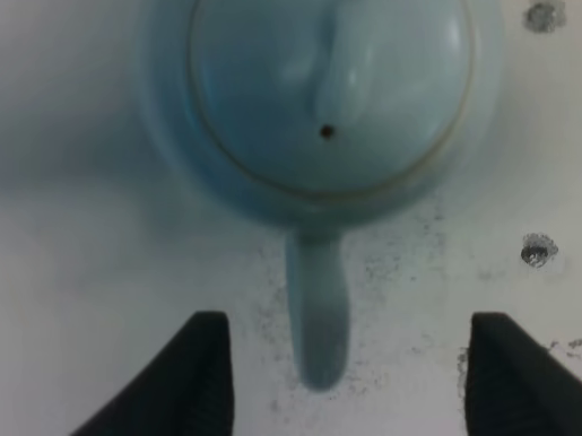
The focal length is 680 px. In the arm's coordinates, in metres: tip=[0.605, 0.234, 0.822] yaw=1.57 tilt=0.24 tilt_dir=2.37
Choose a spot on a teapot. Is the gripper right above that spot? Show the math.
Teapot: pixel (330, 63)
Spot straight below the gripper: (343, 309)
Offset right in the image ≈ -0.005 m
Offset up in the image ≈ 0.049 m
Image right, in the arm's axes = (cos(yaw), sin(yaw)) = (cos(1.57), sin(1.57)) = (0.001, 1.000)
Image up, in the arm's axes = (-sin(yaw), cos(yaw)) = (-1.000, 0.001)
Move = offset right × image right + offset up × image up = -0.005 × (0.001, 1.000) + 0.049 × (-1.000, 0.001) = (-0.049, -0.005) m
Goal = tip + move = (0.605, 0.234) + (-0.049, -0.005) = (0.556, 0.229) m
Length of the move = √((-0.049)² + (-0.005)²) = 0.049 m
Lined up (within 0.02 m)? 0.049 ≥ 0.02, so no
